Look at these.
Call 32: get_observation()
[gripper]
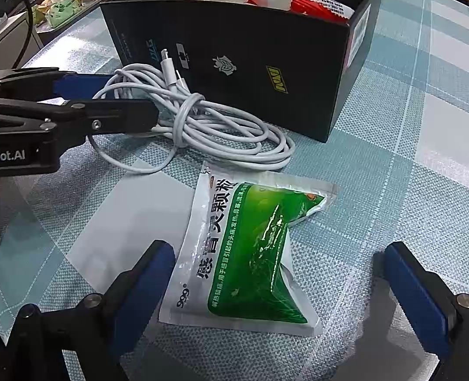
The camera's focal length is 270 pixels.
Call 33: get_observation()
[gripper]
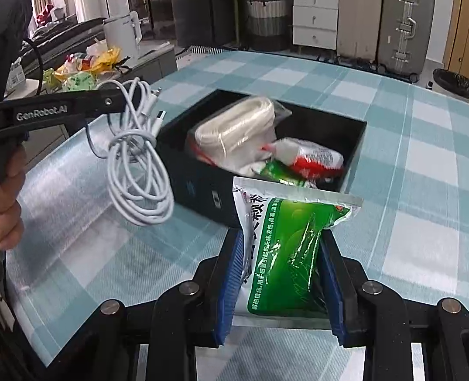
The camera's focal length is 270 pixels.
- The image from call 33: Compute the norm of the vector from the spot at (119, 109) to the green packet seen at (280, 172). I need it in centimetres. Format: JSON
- {"value_cm": 14.5}
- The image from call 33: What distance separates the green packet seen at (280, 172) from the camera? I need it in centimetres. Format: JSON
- {"value_cm": 23.5}
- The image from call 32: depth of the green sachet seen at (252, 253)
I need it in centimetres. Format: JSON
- {"value_cm": 10.4}
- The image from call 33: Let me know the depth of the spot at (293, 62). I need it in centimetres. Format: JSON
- {"value_cm": 55.1}
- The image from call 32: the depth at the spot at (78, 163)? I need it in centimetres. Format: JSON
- {"value_cm": 16.5}
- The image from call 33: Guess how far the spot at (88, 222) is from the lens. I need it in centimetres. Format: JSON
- {"value_cm": 27.3}
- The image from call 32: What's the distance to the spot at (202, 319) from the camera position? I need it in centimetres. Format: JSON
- {"value_cm": 10.8}
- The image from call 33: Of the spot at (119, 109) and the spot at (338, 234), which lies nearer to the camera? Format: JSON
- {"value": "spot at (119, 109)"}
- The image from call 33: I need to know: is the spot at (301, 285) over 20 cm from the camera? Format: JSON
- {"value": false}
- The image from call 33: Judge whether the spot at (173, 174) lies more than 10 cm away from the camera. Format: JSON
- {"value": true}
